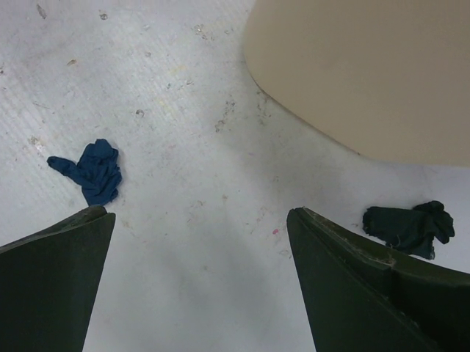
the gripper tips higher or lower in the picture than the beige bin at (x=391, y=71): lower
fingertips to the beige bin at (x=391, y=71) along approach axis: 45 mm
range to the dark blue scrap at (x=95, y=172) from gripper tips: 118 mm
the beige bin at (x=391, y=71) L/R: right
